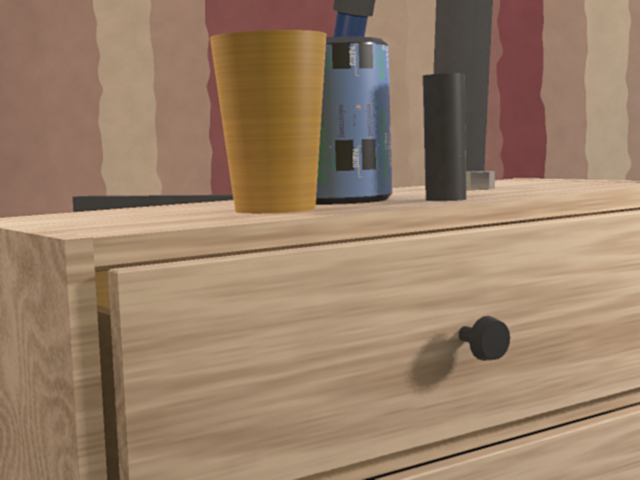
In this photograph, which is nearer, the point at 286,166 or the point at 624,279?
the point at 286,166

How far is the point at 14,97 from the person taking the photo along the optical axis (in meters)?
3.063

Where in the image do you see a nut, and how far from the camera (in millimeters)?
(480, 180), 771 millimeters

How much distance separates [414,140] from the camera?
3454 millimetres

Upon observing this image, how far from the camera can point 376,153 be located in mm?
671

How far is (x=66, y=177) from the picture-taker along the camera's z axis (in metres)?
3.129

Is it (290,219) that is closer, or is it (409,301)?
(290,219)

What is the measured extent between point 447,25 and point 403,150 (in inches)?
92.59

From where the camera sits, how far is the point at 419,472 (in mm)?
619

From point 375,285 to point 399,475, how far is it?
0.402ft

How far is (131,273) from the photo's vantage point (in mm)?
497

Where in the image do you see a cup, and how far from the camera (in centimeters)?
[271,116], 60.0 centimeters

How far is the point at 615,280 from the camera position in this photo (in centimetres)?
70.8

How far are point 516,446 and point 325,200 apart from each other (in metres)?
0.206

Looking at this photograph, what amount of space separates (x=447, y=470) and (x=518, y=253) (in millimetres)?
146

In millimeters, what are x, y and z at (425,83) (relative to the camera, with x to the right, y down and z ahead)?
(70, -104, 664)

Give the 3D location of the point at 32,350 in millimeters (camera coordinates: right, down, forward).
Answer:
(-156, 60, 543)

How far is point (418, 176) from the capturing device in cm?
347.1

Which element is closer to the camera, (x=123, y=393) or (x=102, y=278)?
(x=123, y=393)
